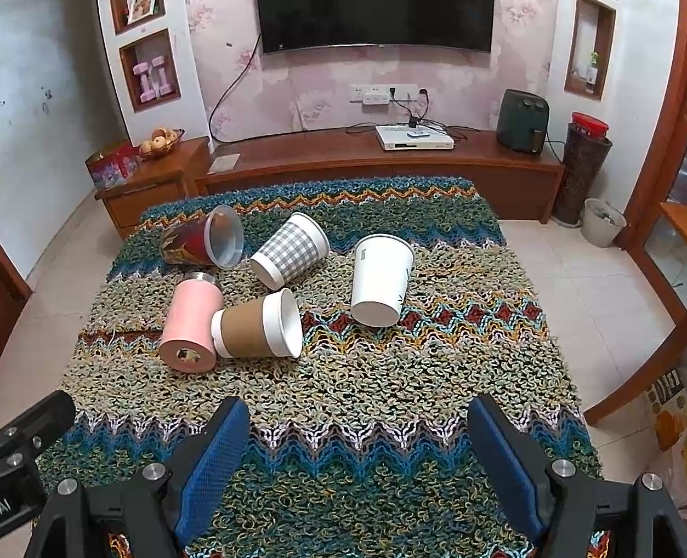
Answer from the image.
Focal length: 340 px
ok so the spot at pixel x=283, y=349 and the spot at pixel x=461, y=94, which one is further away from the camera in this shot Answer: spot at pixel x=461, y=94
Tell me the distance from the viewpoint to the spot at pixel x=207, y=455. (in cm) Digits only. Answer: 7.9
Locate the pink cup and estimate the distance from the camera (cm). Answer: x=192, y=325, 32.1 cm
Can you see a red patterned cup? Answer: yes
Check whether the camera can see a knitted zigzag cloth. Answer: yes
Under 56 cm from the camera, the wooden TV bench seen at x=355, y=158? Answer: no
